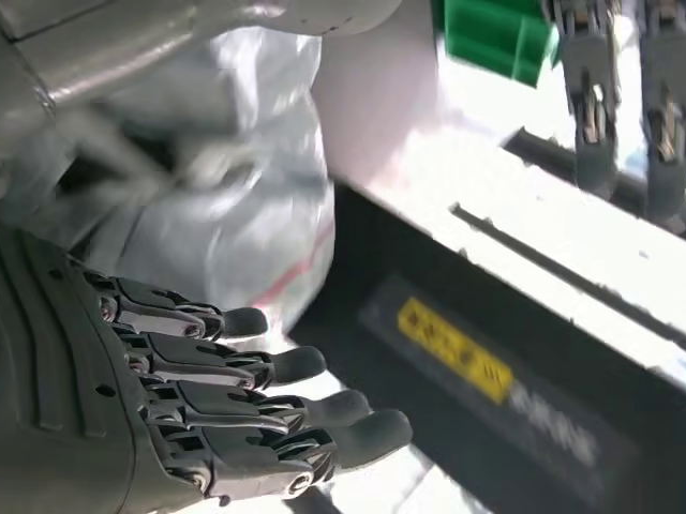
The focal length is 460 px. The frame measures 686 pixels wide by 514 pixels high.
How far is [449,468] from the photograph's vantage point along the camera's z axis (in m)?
0.314

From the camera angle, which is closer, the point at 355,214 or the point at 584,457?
the point at 584,457

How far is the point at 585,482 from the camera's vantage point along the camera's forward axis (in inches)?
11.51

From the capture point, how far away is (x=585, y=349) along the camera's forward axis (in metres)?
0.320

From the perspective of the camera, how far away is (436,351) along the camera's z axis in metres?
0.344

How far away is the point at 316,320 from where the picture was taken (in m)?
0.378

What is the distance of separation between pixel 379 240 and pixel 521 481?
0.199m

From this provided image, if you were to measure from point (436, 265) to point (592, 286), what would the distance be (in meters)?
2.151

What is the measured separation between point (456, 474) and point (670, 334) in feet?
7.196

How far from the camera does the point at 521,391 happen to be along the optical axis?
320mm

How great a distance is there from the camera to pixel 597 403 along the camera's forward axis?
0.307 m

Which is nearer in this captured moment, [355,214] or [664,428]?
[664,428]

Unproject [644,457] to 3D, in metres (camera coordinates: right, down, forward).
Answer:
(0.180, 0.121, 0.290)

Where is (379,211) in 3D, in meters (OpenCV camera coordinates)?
(0.031, -0.039, 0.405)

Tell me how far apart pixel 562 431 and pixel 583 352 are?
5.4 centimetres

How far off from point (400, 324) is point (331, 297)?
6.1 centimetres

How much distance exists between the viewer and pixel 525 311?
1.116ft

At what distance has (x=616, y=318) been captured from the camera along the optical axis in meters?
2.149

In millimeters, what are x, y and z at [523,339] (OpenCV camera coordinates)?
(125, 58, 332)

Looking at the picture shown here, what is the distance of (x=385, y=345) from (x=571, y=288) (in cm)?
216.2
